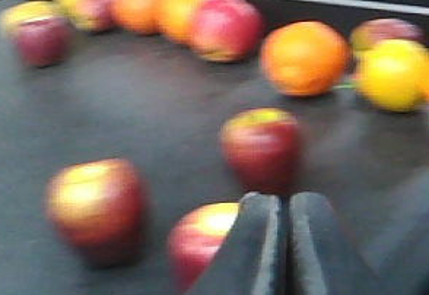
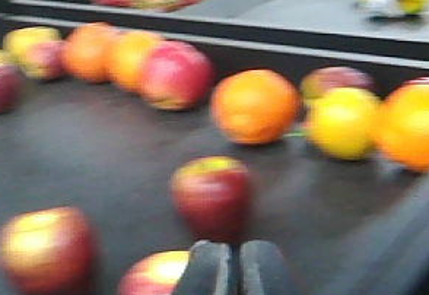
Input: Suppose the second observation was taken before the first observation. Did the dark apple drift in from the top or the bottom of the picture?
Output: The bottom
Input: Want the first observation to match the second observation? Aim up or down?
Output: Up
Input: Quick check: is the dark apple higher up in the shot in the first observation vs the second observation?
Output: Yes
